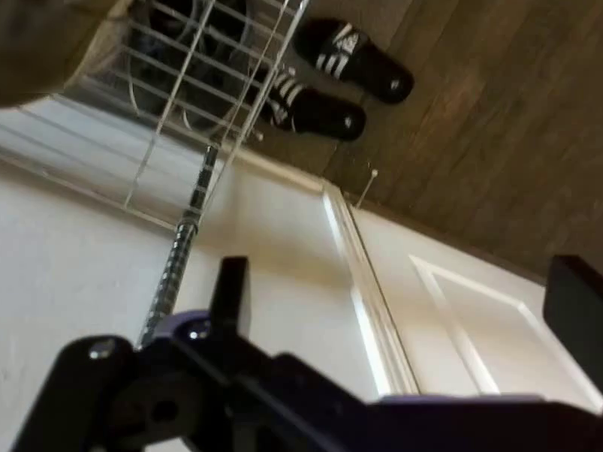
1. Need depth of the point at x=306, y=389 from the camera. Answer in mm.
About 90 mm
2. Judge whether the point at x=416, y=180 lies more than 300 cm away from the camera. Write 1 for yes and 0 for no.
0
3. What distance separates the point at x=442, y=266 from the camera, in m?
About 1.161 m
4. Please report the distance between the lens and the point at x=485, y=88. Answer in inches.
About 48.4 in
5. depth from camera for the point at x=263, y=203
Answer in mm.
About 996 mm
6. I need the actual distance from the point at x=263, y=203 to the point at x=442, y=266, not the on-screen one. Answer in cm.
About 42.1 cm
